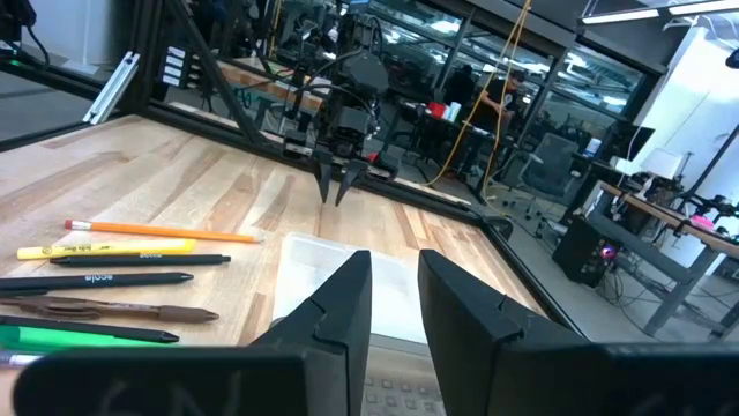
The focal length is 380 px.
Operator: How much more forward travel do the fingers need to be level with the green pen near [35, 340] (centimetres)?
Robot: 9.5 centimetres more.
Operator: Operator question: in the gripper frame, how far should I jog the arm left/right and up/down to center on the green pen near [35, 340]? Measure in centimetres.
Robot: Move the gripper 21.9 centimetres to the left and 10.5 centimetres down.
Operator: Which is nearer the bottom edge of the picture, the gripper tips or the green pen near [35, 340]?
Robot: The green pen near [35, 340] is closer to the bottom edge than the gripper tips.
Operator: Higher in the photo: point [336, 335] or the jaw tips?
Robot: In the photo, the jaw tips appear higher than point [336, 335].
